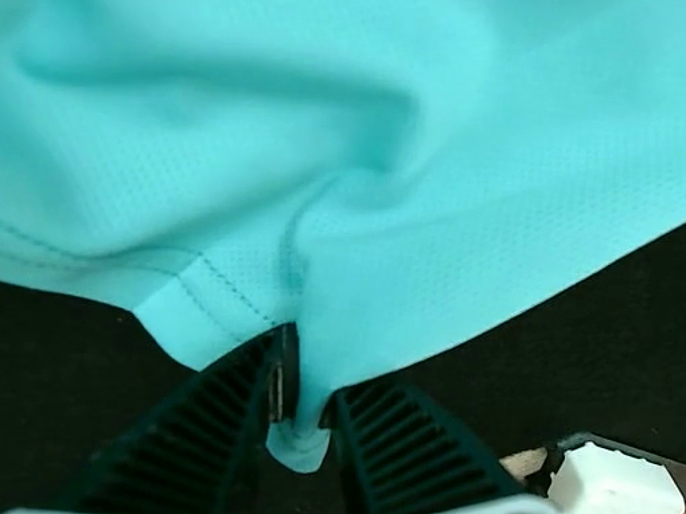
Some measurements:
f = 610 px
Q1. Estimate depth: pixel (175, 503).
A1. 8.2 cm

Q2. depth of the teal shirt @ (385, 93)
A2. 11.3 cm

Q3. What's the distance to pixel (608, 420) from the camera position?
A3. 19.0 cm

Q4. Between pixel (308, 333) and the teal shirt @ (385, 93), what's the distance?
A4. 4.9 cm

Q5. How much farther into the scene does pixel (593, 292) lie than pixel (470, 312)?
A5. 3.1 cm

